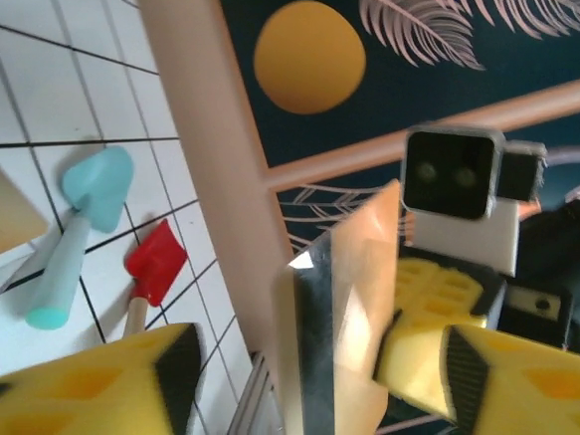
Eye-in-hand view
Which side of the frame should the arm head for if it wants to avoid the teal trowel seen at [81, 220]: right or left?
right
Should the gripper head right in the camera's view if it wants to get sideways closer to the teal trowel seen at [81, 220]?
no
